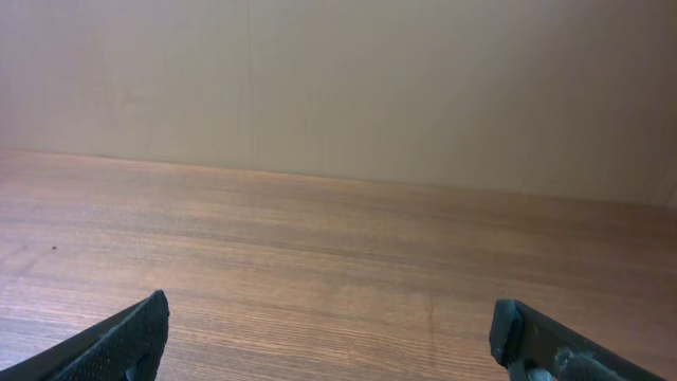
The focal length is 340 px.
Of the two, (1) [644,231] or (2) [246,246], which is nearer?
(2) [246,246]

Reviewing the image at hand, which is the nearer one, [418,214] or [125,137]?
[418,214]

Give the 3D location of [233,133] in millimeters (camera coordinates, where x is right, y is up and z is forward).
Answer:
(-187, 103, 632)

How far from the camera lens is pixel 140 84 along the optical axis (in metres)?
0.611

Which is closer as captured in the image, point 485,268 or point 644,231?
point 485,268

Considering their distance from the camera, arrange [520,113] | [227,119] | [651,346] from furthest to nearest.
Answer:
[227,119], [520,113], [651,346]

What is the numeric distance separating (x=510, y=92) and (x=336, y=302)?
436 mm

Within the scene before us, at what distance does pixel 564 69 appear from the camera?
52.4cm

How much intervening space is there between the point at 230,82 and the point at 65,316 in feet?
1.362

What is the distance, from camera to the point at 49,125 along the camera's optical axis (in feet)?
2.185

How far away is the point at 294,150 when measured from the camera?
24.93 inches

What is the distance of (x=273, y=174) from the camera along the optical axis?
64.3cm

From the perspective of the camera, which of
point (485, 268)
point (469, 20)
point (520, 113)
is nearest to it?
point (485, 268)

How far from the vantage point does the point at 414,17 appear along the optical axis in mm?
517

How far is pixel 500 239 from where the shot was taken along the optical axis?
18.83 inches

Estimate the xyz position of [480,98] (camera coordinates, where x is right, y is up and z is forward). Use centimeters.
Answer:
(23.8, 14.8, 55.8)

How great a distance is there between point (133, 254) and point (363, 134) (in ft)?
1.288

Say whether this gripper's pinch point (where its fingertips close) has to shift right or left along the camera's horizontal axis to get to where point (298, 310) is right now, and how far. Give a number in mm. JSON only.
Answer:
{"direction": "left", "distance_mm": 36}

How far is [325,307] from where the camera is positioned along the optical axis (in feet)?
1.146

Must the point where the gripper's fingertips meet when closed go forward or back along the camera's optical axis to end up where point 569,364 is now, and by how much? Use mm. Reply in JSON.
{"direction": "back", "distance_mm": 27}

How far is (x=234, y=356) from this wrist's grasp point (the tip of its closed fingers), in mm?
241

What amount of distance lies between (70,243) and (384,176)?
480mm

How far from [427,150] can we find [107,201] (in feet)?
1.728

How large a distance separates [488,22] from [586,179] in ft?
1.061

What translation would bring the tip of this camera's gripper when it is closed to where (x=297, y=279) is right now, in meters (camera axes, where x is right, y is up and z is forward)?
(-0.041, -0.066, 0.289)

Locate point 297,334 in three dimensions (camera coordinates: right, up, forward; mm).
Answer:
(-34, -134, 316)

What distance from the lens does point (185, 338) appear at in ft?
1.005
